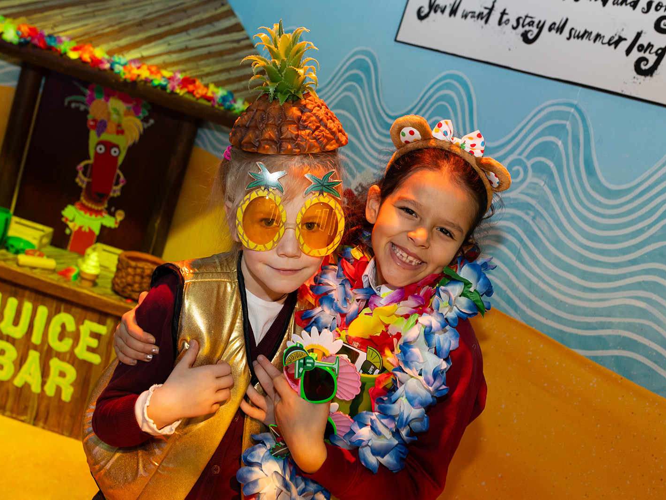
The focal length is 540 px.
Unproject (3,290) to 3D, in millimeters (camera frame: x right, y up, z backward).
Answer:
(-1532, -187, -2489)

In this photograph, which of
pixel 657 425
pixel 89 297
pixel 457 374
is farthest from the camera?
pixel 89 297

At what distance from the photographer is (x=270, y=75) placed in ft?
4.03

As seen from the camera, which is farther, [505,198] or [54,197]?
[54,197]

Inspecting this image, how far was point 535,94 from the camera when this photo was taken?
2145 millimetres

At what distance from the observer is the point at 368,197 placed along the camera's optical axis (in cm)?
163

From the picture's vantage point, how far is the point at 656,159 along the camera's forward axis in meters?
1.94

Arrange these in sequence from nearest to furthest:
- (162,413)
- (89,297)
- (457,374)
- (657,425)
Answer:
(162,413) → (457,374) → (657,425) → (89,297)

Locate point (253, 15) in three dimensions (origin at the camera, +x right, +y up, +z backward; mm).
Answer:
(-403, 1186, -2724)

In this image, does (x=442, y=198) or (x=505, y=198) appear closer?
(x=442, y=198)

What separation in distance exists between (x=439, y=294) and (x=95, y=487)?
1839mm

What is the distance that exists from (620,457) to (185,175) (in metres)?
2.38

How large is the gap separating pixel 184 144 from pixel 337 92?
835 mm

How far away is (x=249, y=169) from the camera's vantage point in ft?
4.21

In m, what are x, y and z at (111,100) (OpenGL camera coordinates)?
(-1.13, 0.76, -2.73)

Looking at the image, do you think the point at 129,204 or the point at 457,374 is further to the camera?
the point at 129,204

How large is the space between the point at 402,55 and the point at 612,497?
6.55 feet

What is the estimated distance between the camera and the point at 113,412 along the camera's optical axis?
1.20 metres

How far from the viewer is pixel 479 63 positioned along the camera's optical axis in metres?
2.25

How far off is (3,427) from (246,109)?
2.17m

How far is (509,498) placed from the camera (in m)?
2.24

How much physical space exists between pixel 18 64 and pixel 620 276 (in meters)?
3.00

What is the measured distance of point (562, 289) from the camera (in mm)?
2107
